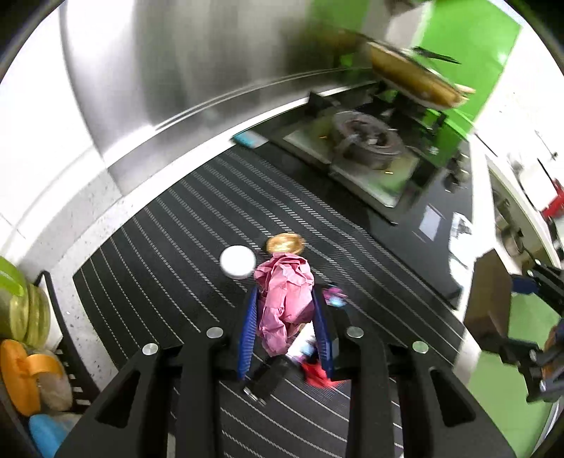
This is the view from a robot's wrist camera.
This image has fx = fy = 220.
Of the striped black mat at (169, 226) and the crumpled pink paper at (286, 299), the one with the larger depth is the striped black mat.
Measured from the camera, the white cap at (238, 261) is 0.20 m away.
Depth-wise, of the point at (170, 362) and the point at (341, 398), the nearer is the point at (170, 362).
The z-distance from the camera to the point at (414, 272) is 0.23 m.
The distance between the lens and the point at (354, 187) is 0.27 m.
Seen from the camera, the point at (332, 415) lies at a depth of 0.15 m.
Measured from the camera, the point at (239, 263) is 0.20 m away.
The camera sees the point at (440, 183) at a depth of 0.33 m.
